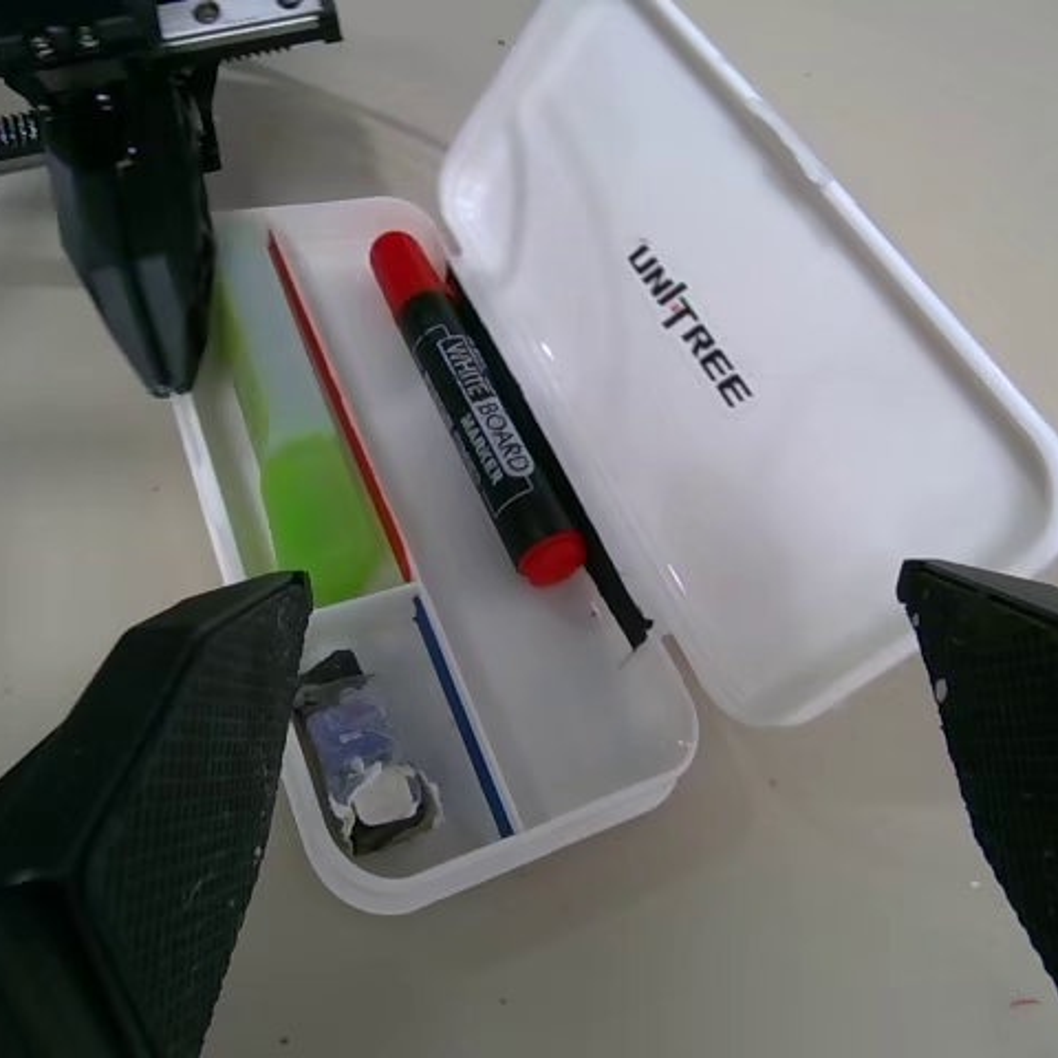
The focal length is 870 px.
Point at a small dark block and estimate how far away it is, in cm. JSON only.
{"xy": [369, 761], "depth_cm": 17.7}
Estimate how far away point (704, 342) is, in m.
0.207
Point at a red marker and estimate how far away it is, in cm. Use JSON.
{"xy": [472, 408], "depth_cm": 22.6}
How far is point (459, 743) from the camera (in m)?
0.193
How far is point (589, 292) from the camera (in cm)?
23.2
